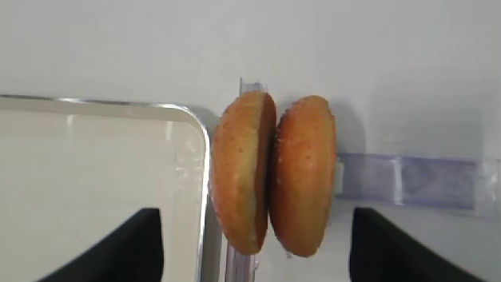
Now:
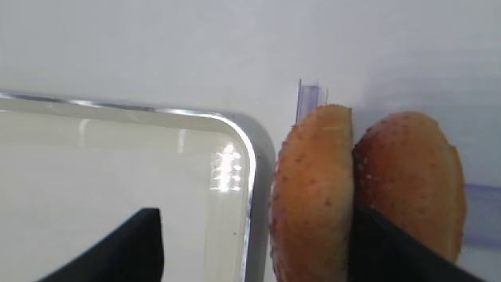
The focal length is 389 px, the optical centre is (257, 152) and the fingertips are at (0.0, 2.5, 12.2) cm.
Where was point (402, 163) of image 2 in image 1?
[297, 128]
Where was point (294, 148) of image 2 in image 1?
[224, 119]
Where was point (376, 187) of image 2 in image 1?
[283, 147]
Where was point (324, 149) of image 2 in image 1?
[241, 117]
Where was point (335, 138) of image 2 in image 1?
[250, 110]
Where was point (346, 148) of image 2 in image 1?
[257, 117]
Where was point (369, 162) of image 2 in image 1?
[281, 130]
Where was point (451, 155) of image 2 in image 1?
[330, 121]
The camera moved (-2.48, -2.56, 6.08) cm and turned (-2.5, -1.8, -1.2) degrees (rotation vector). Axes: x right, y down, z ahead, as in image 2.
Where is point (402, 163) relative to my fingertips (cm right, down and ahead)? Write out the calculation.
In image 1: (297, 128)
Lens distortion: small
Corrected for the turn = (297, 128) rotated by (2.5, 1.8, 1.2) degrees = (310, 112)
Disparity in x = 310 - 402 = -92 px
Pixels from centre = 310 - 257 = 53 px
Depth = (focal length * move right - pixels from centre * move ahead) / disparity = (389 * (-2.48) - 53 * 6.08) / (-92) = (-964.72 - 322.24) / (-92) = -1286.96 / (-92) = 14.0 cm
Right of the camera = (x - centre x) * depth / focal length = (402 - 257) * 14.0 / 389 = 5.2 cm
Down from the camera = (y - centre y) * depth / focal length = (163 - 152) * 14.0 / 389 = 0.4 cm
Offset = (right, down, depth) - fingertips = (5.2, 0.4, 14.0) - (0.0, 2.5, 12.2) = (5.2, -2.1, 1.8) cm
Would closing now pinch that exact spot? no
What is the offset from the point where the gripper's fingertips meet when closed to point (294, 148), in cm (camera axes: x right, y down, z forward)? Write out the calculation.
In image 1: (224, 119)
Lens distortion: small
Corrected for the turn = (224, 119) rotated by (2.5, 1.8, 1.2) degrees = (237, 101)
Disparity in x = 237 - 294 = -57 px
Pixels from centre = 237 - 257 = -20 px
Depth = (focal length * move right - pixels from centre * move ahead) / disparity = (389 * (-2.48) - (-20) * 6.08) / (-57) = (-964.72 - (-121.6)) / (-57) = -843.12 / (-57) = 14.8 cm
Right of the camera = (x - centre x) * depth / focal length = (294 - 257) * 14.8 / 389 = 1.4 cm
Down from the camera = (y - centre y) * depth / focal length = (148 - 152) * 14.8 / 389 = -0.2 cm
Offset = (right, down, depth) - fingertips = (1.4, -0.2, 14.8) - (0.0, 2.5, 12.2) = (1.4, -2.7, 2.6) cm
Would closing now pinch that exact spot? no
